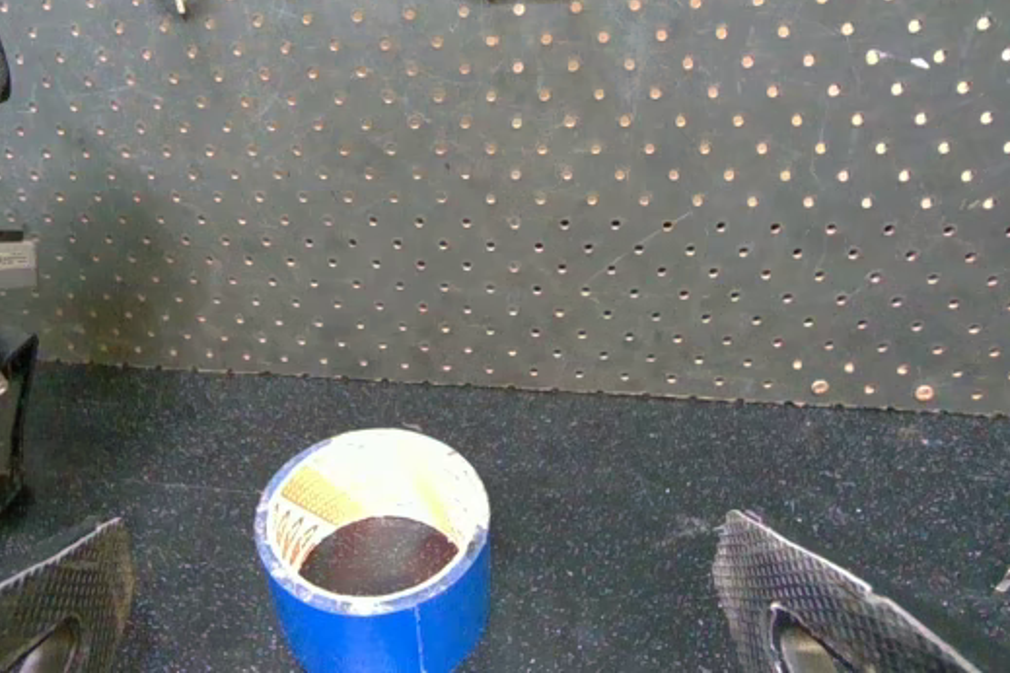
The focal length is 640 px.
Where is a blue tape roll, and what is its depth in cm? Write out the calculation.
Location: (413, 631)
Edge pixels: (259, 551), (489, 551)
Size in the image = 489 - 259 = 230 px
True size ~ 8.4 cm
Distance = focal length * true size / size in the image = 640 * 8.4 / 230 = 23.4 cm
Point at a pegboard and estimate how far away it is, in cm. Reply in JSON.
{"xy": [668, 183], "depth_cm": 31.2}
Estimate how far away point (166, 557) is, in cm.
28.9
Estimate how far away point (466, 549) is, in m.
0.23
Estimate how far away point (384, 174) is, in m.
0.34
